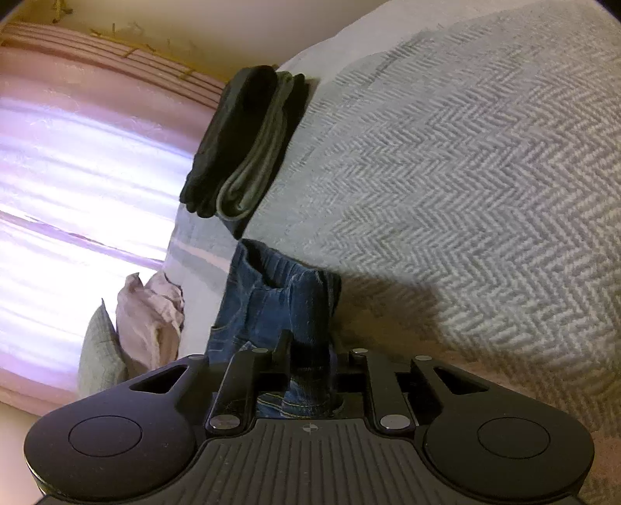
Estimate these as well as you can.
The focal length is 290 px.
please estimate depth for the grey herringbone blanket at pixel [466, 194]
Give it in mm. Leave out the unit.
168
